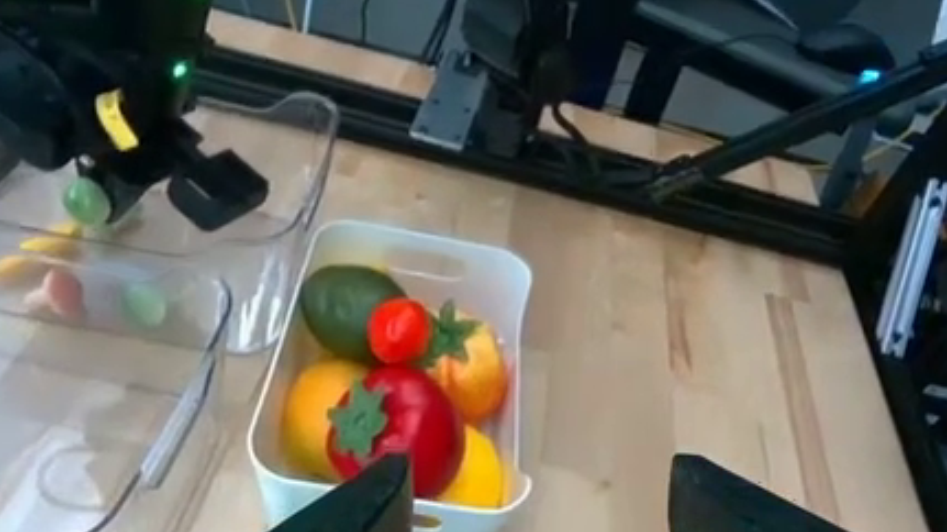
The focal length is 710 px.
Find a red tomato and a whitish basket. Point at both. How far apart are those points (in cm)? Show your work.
Red tomato: at (396, 414), depth ≈ 33.3 cm
Whitish basket: at (444, 267), depth ≈ 47.2 cm
Offset across the image ≈ 8.8 cm
Depth offset = 47.2 - 33.3 = 13.9 cm
Distance = √(offset across the image² + depth offset²) = √(8.8² + 13.9²) = 16.5 cm
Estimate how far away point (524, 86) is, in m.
0.595
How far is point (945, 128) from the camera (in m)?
0.573
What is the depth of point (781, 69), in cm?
82.8
